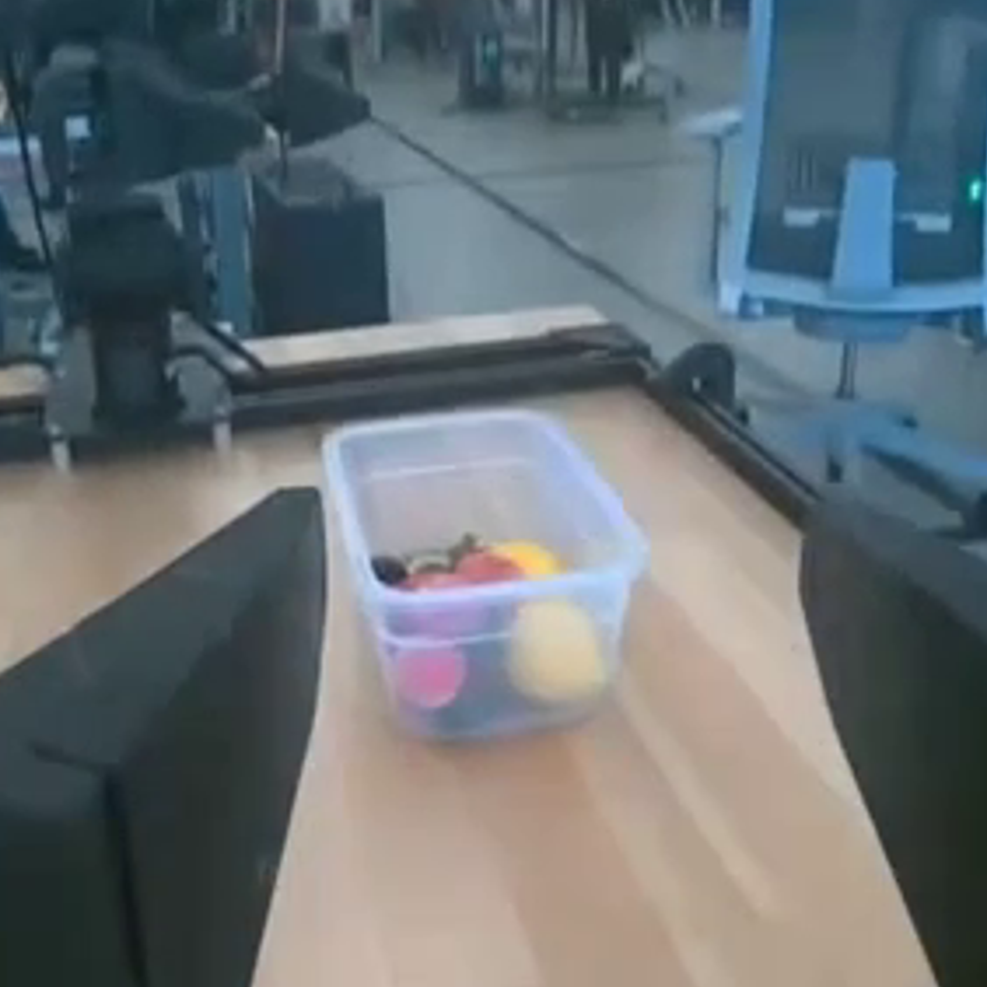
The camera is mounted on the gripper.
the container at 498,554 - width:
126 mm
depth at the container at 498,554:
553 mm
